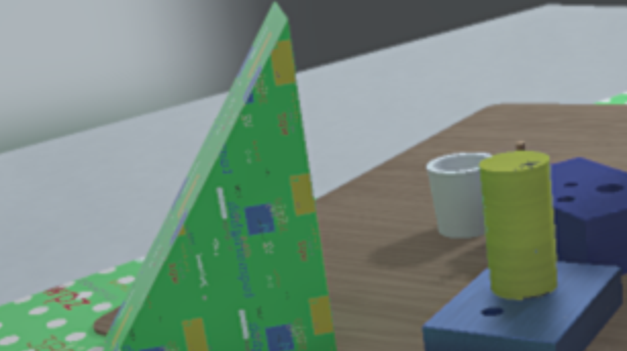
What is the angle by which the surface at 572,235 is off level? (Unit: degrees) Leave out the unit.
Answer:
90
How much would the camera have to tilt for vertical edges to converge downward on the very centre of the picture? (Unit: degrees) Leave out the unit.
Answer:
74
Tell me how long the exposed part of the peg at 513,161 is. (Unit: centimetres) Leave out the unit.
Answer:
5.3
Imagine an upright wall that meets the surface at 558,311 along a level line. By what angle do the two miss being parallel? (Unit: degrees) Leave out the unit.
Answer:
90
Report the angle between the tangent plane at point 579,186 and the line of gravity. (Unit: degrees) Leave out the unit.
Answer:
88
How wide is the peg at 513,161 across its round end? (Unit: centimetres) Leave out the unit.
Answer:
2.7
